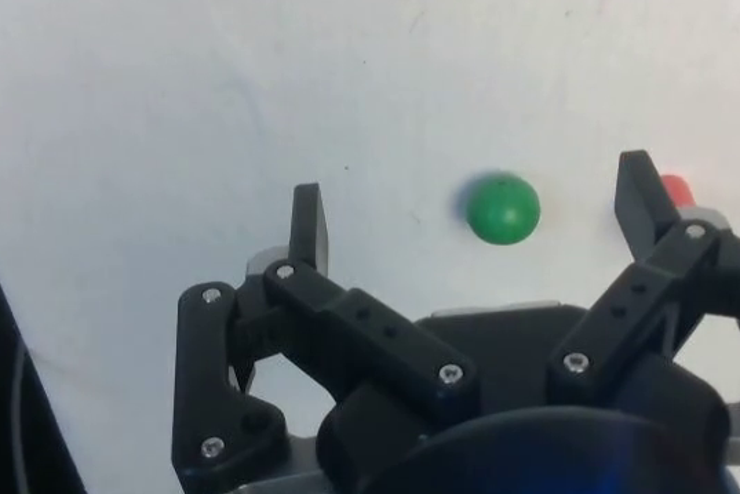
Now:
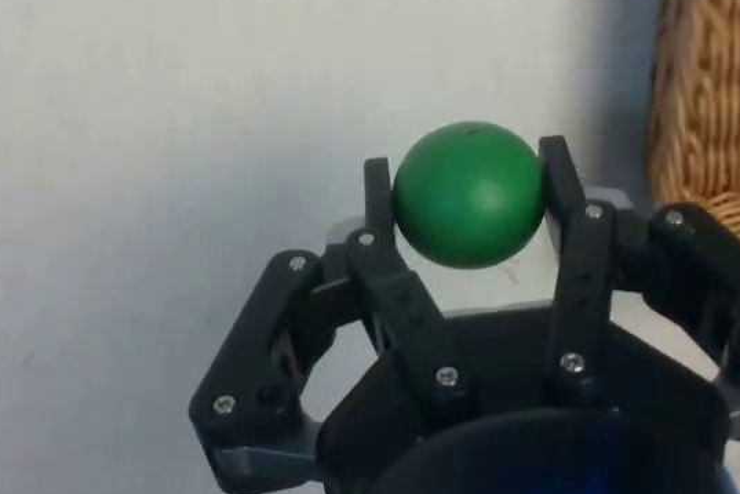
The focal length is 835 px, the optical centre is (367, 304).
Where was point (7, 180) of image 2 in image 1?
out of view
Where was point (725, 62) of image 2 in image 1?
out of view
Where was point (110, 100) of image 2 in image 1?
out of view
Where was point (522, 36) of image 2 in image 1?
out of view
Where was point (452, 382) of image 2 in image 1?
moved
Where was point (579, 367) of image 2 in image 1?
moved
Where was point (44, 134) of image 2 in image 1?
out of view
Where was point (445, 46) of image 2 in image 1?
out of view
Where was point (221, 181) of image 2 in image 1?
out of view
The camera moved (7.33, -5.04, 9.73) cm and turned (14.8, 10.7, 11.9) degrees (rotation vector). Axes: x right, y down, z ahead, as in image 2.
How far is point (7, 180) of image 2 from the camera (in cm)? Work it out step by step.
Match in image 1: out of view, so can't triangulate
Estimated depth ≈ 35.0 cm
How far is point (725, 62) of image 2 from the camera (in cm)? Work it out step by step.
Match in image 1: out of view, so can't triangulate
Estimated depth ≈ 38.3 cm
